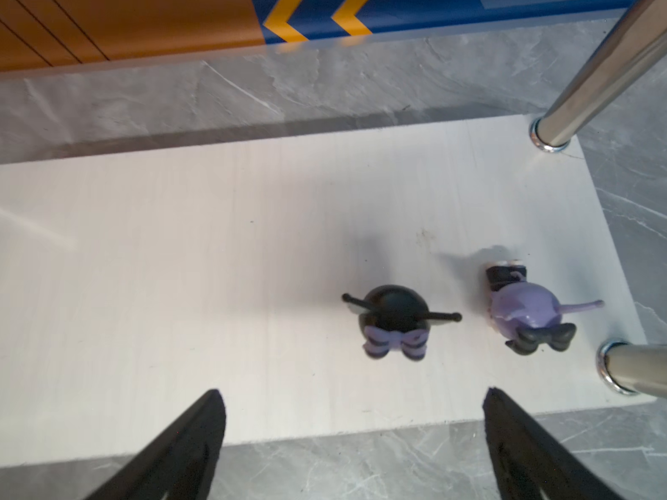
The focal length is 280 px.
[request] If you measured from the camera, would pixel (216, 296) or pixel (66, 32) be closer?
[reply] The nearer one is pixel (216, 296).
[request] Roughly how much farther back than pixel (498, 346) is pixel (512, 23)?
[reply] 15.0 centimeters more distance.
[request] Kindly provide the distance between pixel (616, 362) and pixel (134, 286).
[reply] Straight line: 31.3 centimeters.
[request] Please report the distance between the lens and pixel (83, 193).
[reply] 23.3 centimeters from the camera.
[request] What's nearer the camera in this picture, pixel (134, 286) or pixel (616, 362)?
[reply] Pixel (616, 362), I think.
